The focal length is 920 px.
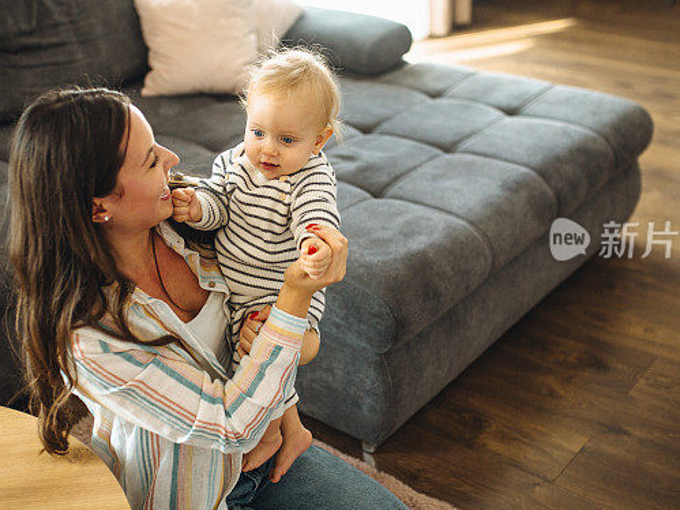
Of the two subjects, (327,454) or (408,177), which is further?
(408,177)

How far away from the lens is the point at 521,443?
212cm

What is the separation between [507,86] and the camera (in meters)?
2.89

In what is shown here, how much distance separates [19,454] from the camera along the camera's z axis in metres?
1.28

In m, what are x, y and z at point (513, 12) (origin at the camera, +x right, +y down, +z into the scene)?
(0.95, -1.33, 5.05)

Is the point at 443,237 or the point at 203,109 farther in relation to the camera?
the point at 203,109

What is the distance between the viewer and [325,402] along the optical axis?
2.07m

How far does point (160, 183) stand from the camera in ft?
3.94

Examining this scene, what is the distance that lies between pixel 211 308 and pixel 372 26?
5.88 ft

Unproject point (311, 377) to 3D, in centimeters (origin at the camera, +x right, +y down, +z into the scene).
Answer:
(-6, 27, 206)

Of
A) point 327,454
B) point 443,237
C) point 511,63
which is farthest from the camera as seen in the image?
point 511,63

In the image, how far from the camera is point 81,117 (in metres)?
1.11

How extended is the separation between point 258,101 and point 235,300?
12.2 inches

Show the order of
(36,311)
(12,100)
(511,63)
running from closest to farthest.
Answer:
(36,311)
(12,100)
(511,63)

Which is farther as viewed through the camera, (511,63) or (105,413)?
(511,63)

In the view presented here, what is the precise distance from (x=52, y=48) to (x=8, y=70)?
14 centimetres

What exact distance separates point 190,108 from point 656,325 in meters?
1.46

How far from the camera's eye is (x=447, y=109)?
2.72m

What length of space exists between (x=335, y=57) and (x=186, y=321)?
1.74 m

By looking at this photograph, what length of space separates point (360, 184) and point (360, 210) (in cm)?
16

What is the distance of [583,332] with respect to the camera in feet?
8.23

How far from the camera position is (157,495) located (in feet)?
4.23

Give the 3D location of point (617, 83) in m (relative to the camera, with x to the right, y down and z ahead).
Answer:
(1.22, -0.75, 4.05)
